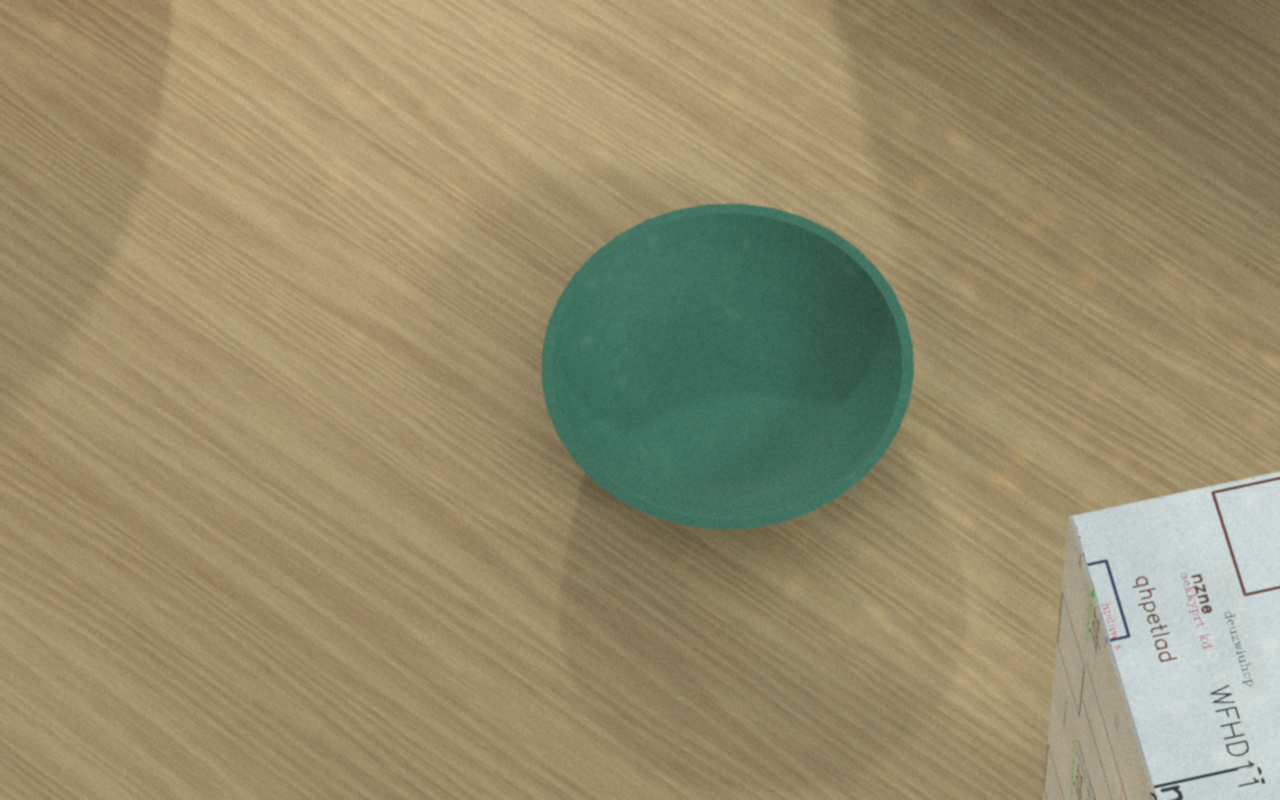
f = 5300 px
(1) Could you estimate how far the bowl at (727, 366) is from the camera?
Solution: about 1.38 meters
(2) Quick one: depth of the point at (773, 507)?
Solution: about 1.35 meters
(3) How far away from the viewer does the point at (24, 675) sit?
Solution: about 1.35 meters
(4) How far is the point at (56, 415) from where the picture was taken?
Solution: about 1.38 meters
